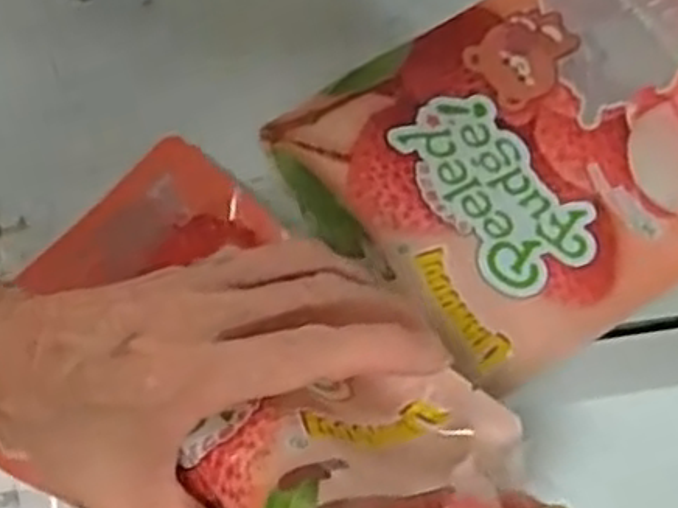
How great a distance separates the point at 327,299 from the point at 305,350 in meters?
0.031

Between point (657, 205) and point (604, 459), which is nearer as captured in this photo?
point (604, 459)

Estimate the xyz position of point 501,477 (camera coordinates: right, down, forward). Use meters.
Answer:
(0.047, 0.066, 0.284)

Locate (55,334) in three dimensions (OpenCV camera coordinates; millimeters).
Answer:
(-91, 26, 302)

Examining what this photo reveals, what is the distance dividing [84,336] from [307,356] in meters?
0.073

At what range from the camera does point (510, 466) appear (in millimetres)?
287

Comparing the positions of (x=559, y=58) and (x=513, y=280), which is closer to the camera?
(x=513, y=280)

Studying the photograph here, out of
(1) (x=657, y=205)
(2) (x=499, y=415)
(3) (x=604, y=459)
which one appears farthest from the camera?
(1) (x=657, y=205)

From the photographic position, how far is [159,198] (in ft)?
1.379

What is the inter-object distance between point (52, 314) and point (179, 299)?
0.148 feet

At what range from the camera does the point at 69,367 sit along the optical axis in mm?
295

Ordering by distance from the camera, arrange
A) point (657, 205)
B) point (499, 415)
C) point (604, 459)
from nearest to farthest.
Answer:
point (499, 415) < point (604, 459) < point (657, 205)

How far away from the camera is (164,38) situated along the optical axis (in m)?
0.452

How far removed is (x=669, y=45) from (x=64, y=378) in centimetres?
32.1

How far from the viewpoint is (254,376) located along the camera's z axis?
283mm

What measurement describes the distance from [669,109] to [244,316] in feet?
0.835

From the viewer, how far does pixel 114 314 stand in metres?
0.304

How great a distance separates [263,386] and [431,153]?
0.186 m

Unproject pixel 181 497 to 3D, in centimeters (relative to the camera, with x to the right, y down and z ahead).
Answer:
(-5.1, 7.9, 30.5)

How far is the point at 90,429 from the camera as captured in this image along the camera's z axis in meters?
0.293

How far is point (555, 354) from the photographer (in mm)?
412

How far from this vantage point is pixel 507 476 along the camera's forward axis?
0.286m

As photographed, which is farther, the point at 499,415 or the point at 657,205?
the point at 657,205
